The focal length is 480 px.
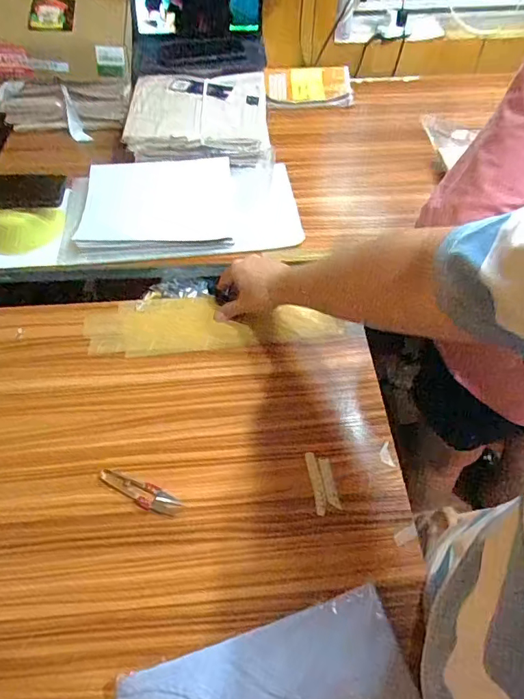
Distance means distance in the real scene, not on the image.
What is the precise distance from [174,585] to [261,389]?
0.256m

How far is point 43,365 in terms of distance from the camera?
2.178 feet

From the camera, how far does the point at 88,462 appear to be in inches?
22.79

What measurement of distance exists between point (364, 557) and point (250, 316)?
1.164ft

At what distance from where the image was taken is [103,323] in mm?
705

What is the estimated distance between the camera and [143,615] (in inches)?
19.23

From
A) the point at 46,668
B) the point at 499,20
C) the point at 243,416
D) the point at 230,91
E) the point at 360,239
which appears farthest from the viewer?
the point at 499,20

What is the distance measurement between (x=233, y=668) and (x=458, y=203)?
1.594 feet

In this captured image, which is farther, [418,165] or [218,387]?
[418,165]

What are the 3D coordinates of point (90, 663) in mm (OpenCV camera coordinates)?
(-166, 304, 464)

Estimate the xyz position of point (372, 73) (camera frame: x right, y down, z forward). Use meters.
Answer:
(0.265, -0.663, 1.153)

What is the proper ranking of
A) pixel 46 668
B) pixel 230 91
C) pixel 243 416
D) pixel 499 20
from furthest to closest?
pixel 499 20, pixel 230 91, pixel 243 416, pixel 46 668

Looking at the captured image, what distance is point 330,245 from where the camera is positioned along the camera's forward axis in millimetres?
803

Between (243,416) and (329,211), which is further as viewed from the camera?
(329,211)

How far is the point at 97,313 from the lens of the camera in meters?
0.714

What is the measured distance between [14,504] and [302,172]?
2.394 feet

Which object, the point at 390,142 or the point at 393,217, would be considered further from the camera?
the point at 390,142

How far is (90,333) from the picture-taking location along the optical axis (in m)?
0.697

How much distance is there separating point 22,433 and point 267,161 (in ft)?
2.056

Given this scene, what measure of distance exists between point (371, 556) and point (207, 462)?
21.4cm

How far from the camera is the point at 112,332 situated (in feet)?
2.283

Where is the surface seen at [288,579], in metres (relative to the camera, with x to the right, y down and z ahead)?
(0.028, 0.244, 0.508)

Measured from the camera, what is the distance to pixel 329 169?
0.929 meters
